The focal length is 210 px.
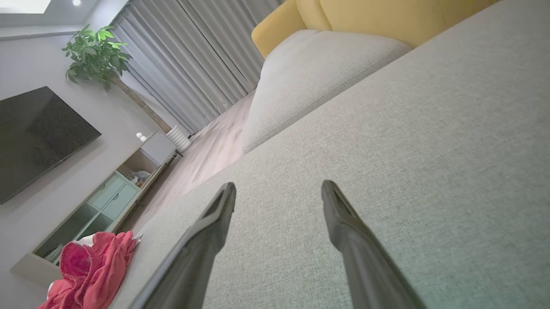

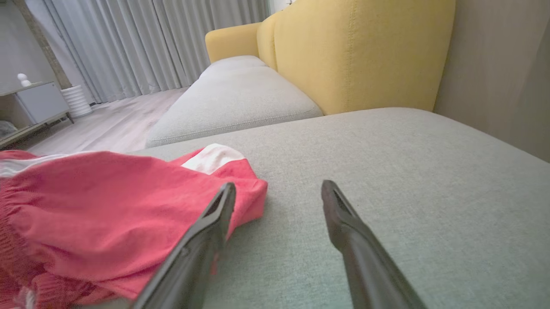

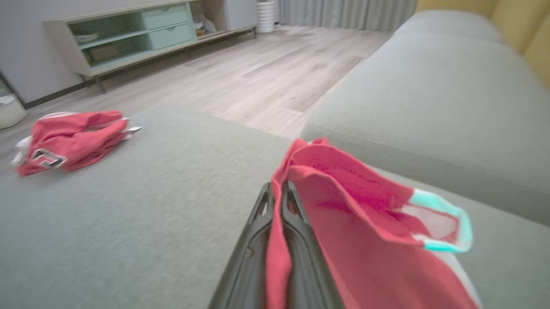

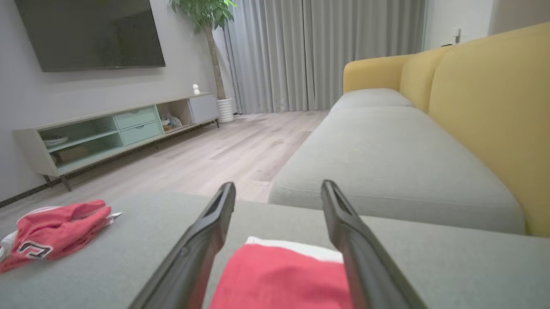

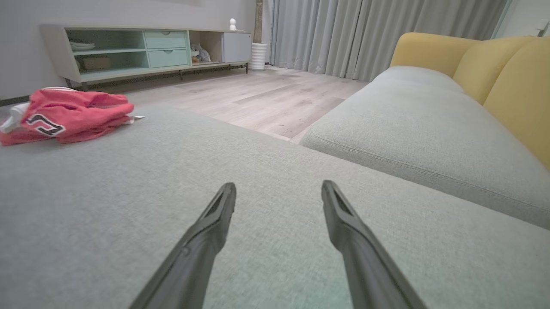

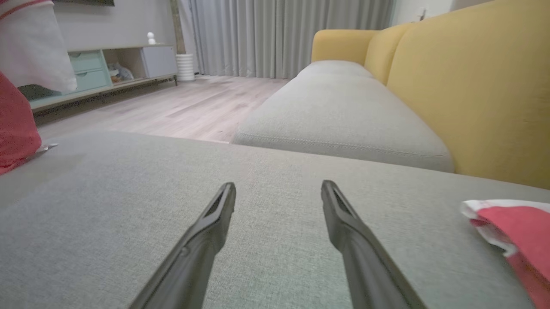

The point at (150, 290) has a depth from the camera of 0.06 m.
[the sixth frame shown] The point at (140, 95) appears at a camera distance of 2.37 m.
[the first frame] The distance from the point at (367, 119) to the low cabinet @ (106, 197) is 2.47 m.
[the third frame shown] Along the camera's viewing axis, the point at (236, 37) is 2.88 m out.
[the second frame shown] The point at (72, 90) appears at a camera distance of 2.56 m.
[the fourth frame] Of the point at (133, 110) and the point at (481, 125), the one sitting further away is the point at (133, 110).
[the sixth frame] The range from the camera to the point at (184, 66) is 3.02 m.
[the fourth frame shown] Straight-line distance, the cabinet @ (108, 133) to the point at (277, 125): 1.85 m.
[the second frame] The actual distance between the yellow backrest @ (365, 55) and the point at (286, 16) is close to 0.75 m.
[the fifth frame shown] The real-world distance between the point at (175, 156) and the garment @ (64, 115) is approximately 0.18 m.
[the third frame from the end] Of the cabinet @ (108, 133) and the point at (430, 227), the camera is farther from the cabinet @ (108, 133).
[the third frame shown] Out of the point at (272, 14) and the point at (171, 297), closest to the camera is the point at (171, 297).
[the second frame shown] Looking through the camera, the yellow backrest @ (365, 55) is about 0.52 m away.
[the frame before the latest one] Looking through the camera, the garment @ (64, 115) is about 0.29 m away.
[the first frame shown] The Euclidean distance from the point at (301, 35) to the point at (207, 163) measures 1.42 m.
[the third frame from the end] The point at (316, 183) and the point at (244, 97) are 3.82 m apart.
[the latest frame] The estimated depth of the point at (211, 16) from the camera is 3.31 m.
